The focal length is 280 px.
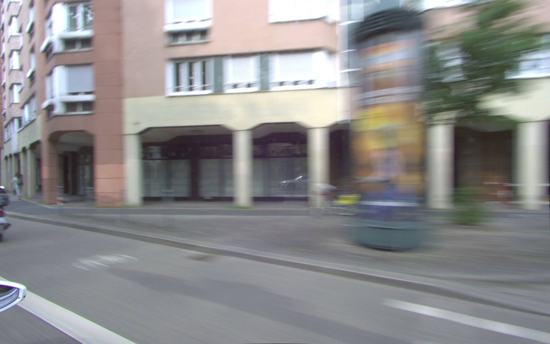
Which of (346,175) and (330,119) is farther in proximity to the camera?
(346,175)

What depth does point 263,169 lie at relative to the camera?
14.5m

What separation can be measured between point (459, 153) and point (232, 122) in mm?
10562

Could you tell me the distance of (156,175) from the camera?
1535 cm

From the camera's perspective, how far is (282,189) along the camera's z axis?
1433 cm

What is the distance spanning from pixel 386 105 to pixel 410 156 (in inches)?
40.8

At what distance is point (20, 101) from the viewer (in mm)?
23623

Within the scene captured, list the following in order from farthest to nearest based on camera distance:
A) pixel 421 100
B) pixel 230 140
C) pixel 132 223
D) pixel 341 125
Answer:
1. pixel 230 140
2. pixel 341 125
3. pixel 132 223
4. pixel 421 100

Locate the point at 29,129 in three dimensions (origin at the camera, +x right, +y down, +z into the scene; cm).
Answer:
(-1620, -304, 1854)

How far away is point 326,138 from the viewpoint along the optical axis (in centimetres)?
1368

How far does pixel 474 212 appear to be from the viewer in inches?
287

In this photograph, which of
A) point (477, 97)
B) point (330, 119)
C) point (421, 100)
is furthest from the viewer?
point (330, 119)

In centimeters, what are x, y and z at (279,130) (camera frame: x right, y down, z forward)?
(19, -216, 1342)

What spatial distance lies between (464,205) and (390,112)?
4.03m

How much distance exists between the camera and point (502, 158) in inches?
495

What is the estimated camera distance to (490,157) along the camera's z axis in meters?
12.7

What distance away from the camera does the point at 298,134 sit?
1413 cm

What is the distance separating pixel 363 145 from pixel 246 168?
6.78 meters

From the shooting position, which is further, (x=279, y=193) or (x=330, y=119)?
(x=279, y=193)

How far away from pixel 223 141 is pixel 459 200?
35.2 feet

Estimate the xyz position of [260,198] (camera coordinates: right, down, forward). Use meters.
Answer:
(-0.76, 1.04, 14.41)

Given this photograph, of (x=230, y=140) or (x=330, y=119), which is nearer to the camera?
(x=330, y=119)

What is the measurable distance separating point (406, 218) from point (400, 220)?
22.4 inches
